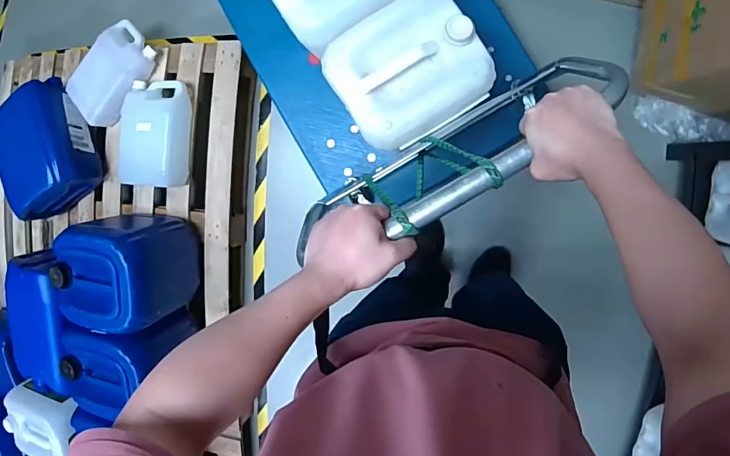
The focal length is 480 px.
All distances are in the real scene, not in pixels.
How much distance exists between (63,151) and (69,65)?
413 millimetres

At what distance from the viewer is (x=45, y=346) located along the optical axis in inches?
46.49

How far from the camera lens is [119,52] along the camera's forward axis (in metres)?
1.210

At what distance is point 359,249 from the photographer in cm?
48.3

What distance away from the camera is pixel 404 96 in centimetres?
80.4

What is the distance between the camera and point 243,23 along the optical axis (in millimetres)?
1247

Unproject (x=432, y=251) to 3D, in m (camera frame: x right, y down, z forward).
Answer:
(0.184, 0.066, 1.302)

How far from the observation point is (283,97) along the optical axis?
124.7 cm

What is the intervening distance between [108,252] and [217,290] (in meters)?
0.403

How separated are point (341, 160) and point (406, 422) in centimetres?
97.9

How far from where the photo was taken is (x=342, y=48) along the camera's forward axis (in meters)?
0.798

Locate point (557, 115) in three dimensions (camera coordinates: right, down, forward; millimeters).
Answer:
(196, -115, 451)

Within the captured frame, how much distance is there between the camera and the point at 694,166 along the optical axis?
109.5 centimetres

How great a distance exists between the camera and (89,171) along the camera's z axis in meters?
1.319

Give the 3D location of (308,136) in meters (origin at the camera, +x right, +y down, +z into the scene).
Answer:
(-0.151, -0.242, 1.251)
